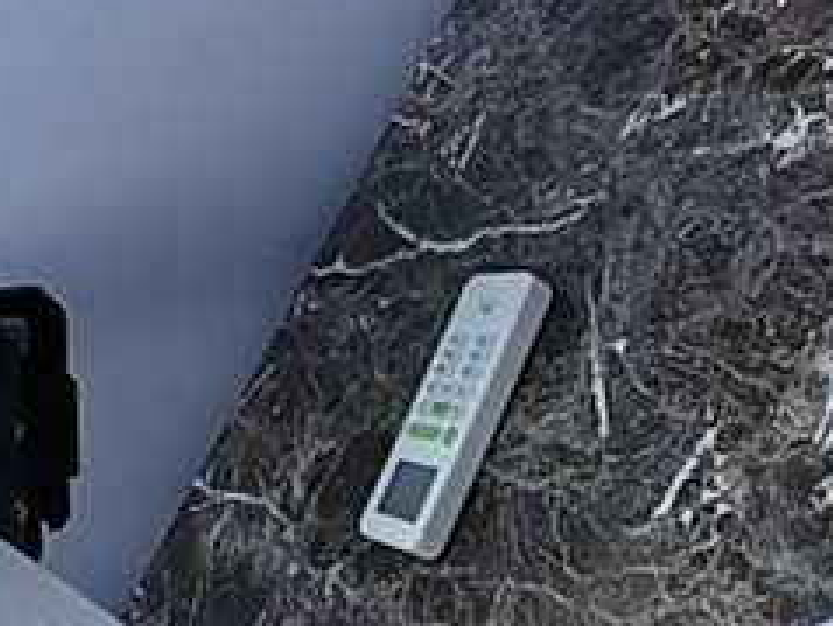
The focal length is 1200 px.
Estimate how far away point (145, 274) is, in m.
0.811
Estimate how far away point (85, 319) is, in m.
0.801
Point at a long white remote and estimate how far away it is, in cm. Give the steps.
Pixel: (495, 330)
Opposite edges: (396, 546), (518, 275)
Size in pixels = √((518 − 396)² + (546 − 275)²) = 297 px
Real size ≈ 13.6 cm
Distance = focal length × real size ÷ size in pixels = 1200 × 13.6 ÷ 297 = 54.9 cm
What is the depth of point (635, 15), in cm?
60.2
